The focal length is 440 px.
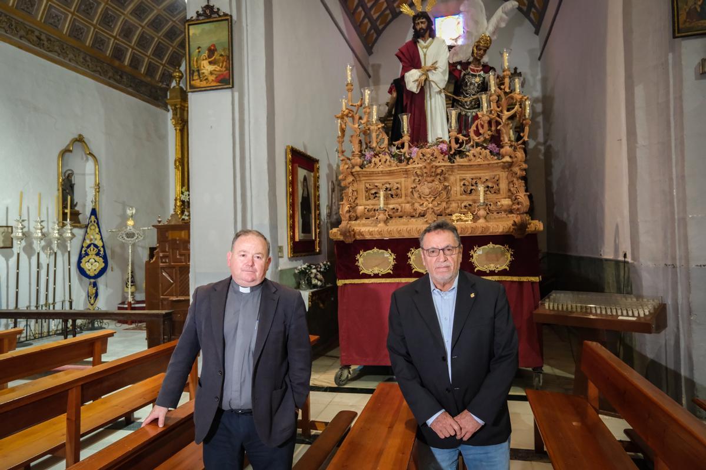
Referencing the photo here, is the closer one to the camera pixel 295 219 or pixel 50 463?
pixel 50 463

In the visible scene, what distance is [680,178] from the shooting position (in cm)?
414

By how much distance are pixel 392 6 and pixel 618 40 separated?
7963mm

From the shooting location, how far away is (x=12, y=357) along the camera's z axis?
3.11 m

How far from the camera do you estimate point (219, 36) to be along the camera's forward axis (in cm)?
557

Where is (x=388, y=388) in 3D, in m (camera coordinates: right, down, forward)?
(0.26, 1.16, 3.30)

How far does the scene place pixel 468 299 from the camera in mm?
2322

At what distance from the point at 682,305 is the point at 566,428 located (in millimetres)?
2340

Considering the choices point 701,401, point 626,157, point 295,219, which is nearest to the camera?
point 701,401

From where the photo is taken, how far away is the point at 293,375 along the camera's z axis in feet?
7.64

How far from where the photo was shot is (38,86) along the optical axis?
8797 millimetres

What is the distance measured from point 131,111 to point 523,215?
409 inches

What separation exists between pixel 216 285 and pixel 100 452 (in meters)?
1.02

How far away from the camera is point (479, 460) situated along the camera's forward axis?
7.40 ft

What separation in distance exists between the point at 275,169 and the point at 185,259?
13.9 ft

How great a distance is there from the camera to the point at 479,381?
7.57 ft

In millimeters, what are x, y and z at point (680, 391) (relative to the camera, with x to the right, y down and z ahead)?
(3023, 1445, 4039)

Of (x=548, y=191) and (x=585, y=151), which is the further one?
(x=548, y=191)

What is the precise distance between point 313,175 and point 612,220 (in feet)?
14.7

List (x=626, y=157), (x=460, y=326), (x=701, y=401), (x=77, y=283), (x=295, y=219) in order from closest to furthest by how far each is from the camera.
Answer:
1. (x=460, y=326)
2. (x=701, y=401)
3. (x=626, y=157)
4. (x=295, y=219)
5. (x=77, y=283)

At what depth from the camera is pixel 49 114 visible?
9.07 m

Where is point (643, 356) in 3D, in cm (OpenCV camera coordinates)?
(296, 124, 447)
